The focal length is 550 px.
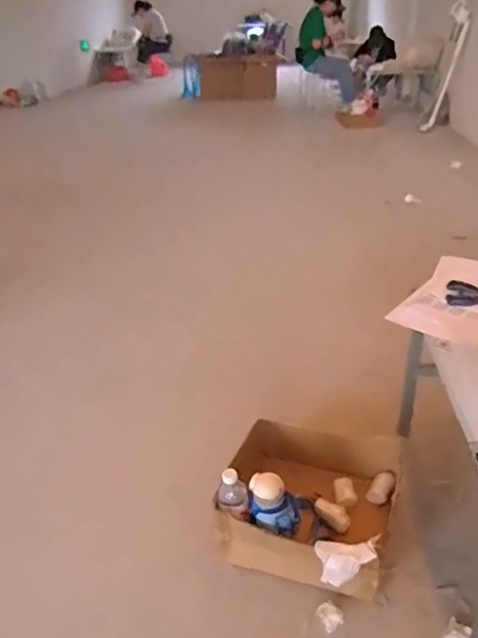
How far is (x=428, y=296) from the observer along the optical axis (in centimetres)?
131.8

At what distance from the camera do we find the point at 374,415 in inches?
66.40

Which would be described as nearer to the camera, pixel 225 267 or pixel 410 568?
pixel 410 568

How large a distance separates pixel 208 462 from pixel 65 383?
0.498 meters

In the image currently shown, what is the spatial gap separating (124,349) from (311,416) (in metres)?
0.629

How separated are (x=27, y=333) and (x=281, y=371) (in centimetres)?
82.9

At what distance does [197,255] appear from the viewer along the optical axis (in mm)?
1836

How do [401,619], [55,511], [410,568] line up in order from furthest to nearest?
1. [55,511]
2. [410,568]
3. [401,619]

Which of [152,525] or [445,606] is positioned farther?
[152,525]

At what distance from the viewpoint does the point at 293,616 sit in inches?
42.56

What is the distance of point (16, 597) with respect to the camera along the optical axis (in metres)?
1.461

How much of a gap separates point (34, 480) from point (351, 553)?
90.9cm

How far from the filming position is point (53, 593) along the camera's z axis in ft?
4.939

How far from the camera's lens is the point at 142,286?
5.978 ft

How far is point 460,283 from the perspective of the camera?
1.347 meters

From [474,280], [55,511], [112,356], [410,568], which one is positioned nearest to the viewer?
[410,568]

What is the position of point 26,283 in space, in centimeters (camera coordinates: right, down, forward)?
(-76.4, -12.6, 202.5)

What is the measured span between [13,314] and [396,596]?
146.2 cm

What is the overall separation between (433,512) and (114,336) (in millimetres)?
1058

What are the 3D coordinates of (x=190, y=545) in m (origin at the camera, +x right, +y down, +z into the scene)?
(-0.154, 0.715, 1.683)

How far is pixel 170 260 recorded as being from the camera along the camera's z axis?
1.840m

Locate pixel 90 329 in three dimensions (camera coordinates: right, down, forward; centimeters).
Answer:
(-47.2, 3.6, 176.3)

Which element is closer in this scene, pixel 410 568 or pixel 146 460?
pixel 410 568
